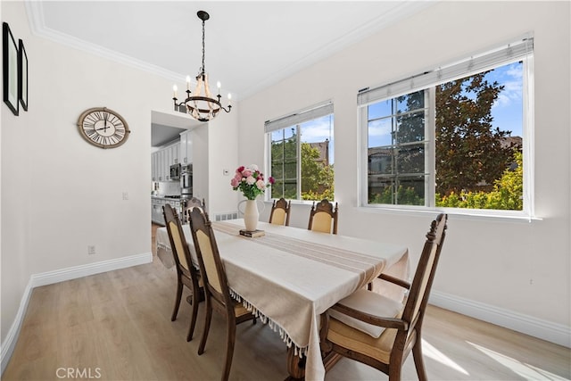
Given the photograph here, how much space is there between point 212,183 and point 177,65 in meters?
1.89

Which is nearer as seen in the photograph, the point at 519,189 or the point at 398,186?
the point at 519,189

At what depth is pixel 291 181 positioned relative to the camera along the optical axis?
3854 mm

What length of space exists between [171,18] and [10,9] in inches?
47.5

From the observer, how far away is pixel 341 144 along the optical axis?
293cm

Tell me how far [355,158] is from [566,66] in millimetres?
1675

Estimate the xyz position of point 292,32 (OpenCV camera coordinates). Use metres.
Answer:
(0.08, -1.80, 2.71)

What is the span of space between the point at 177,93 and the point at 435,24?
344 centimetres

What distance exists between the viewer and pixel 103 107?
3072 mm

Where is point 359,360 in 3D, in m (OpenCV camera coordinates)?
(0.33, 0.77, 1.07)

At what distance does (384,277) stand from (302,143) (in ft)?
8.30

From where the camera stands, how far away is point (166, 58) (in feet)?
10.6

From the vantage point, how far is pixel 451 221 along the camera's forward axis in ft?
6.95

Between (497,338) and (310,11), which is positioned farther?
(310,11)

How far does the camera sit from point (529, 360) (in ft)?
5.00

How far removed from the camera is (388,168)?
266cm

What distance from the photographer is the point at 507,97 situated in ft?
6.45

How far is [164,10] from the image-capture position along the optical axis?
92.9 inches

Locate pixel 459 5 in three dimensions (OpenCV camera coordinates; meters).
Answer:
(1.51, -1.60, 2.05)

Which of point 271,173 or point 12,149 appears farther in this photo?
point 271,173

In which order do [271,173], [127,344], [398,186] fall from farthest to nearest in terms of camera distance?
1. [271,173]
2. [398,186]
3. [127,344]

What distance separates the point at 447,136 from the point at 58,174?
14.0ft

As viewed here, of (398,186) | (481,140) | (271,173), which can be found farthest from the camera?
(271,173)
